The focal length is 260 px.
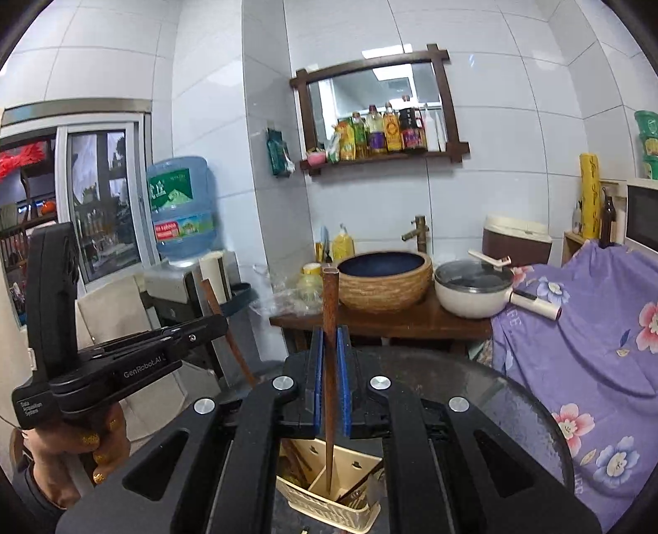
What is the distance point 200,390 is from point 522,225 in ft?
4.989

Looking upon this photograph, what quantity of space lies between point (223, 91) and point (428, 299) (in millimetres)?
1163

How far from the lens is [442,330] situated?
27.82 inches

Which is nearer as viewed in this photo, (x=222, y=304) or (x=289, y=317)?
(x=222, y=304)

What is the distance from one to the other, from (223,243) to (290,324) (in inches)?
17.44

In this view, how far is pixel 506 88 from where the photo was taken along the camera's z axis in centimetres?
72.0

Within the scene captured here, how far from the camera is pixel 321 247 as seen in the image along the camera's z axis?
1.223 m

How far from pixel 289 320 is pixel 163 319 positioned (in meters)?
0.566

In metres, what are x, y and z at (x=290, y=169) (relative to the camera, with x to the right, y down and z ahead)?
(-0.155, -0.394, 0.971)

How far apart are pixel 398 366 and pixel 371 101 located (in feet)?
3.582

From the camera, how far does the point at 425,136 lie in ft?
2.877

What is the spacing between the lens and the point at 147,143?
0.858 metres

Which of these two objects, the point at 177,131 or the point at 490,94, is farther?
the point at 177,131

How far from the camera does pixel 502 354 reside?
24.05 inches

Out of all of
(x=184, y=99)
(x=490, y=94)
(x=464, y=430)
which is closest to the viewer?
(x=464, y=430)

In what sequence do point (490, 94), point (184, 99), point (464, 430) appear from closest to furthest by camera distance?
point (464, 430) < point (490, 94) < point (184, 99)

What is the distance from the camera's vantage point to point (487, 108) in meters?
0.799

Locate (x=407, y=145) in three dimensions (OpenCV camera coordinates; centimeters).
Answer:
(31.1, -47.9, 90.0)

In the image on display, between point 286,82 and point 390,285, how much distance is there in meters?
1.088

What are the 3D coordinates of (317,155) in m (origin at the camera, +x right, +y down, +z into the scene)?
(-0.052, -0.501, 1.070)

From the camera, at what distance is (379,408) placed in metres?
0.071

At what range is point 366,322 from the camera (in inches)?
32.49

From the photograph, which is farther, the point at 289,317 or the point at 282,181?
the point at 282,181
